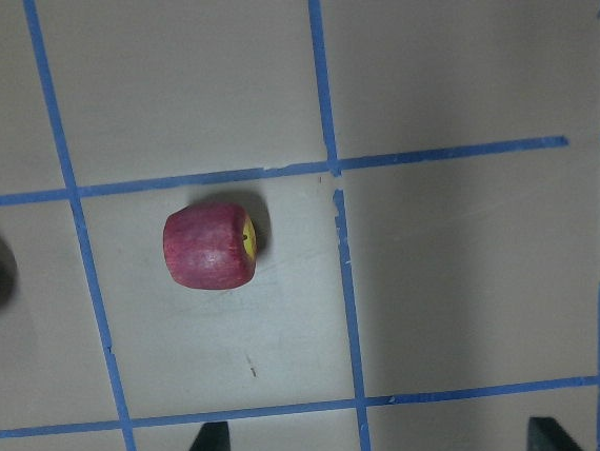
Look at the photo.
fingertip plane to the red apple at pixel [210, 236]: 0.231 m
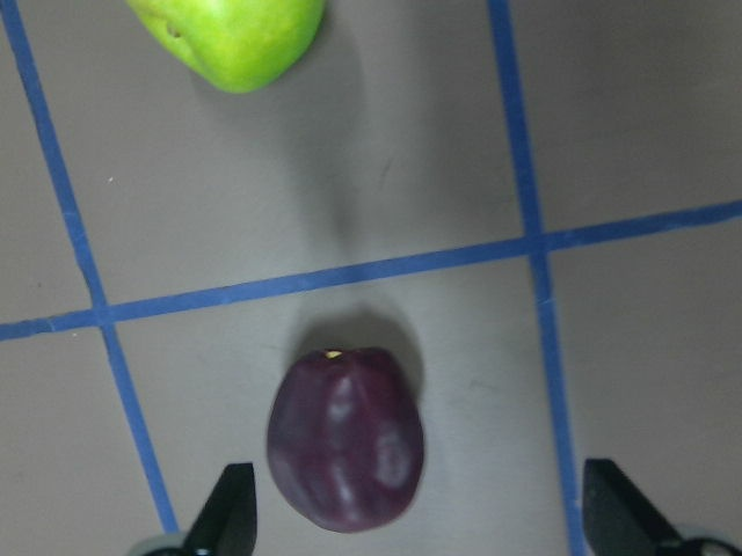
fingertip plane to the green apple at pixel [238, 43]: 0.069 m
